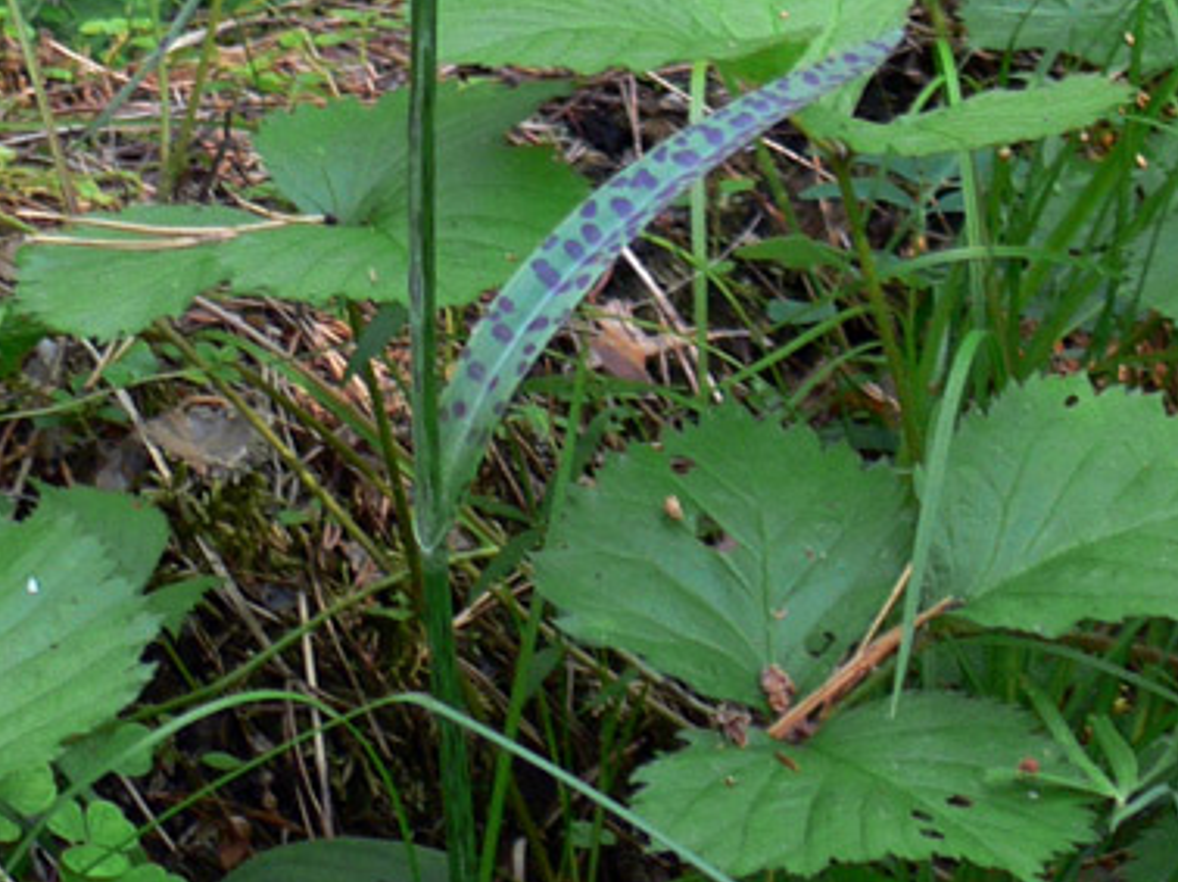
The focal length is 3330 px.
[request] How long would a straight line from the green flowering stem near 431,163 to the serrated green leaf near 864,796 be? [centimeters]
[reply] 10.5
